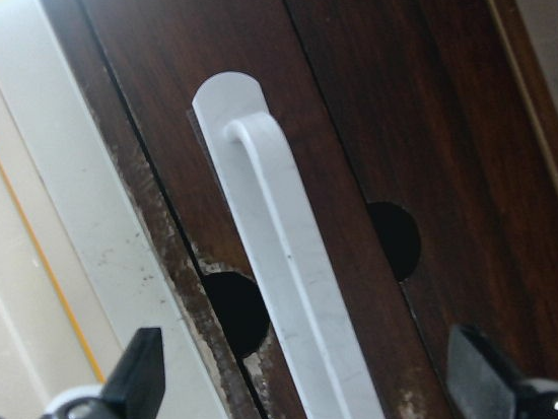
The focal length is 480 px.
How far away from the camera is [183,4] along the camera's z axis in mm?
195

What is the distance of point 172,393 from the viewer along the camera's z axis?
0.644 feet

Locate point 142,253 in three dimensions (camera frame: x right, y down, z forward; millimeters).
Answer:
(-56, 18, 195)

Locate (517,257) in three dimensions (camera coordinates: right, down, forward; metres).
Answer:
(0.117, 0.023, 0.234)

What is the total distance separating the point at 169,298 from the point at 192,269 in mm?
17

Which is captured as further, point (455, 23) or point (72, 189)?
point (455, 23)

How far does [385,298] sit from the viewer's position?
21.6cm

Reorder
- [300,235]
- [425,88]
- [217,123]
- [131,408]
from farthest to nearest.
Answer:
[425,88], [217,123], [300,235], [131,408]

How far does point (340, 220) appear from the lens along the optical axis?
0.695 feet

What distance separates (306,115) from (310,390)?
117mm

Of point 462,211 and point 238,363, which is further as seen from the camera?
point 462,211

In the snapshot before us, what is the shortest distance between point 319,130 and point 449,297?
0.100m

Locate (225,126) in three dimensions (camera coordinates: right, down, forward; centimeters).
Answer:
(-2.2, -3.4, 19.3)

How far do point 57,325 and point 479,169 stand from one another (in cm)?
20.0

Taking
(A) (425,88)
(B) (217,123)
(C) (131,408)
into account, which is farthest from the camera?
(A) (425,88)

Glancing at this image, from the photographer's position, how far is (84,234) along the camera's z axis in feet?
0.621

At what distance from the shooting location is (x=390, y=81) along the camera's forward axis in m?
0.219

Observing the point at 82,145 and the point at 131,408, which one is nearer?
the point at 131,408

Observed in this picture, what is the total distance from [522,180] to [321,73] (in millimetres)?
114

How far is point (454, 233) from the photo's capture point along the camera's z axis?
226mm

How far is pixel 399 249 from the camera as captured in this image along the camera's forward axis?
0.218 meters

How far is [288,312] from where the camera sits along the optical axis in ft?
0.640

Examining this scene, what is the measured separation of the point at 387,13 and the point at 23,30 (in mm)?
155
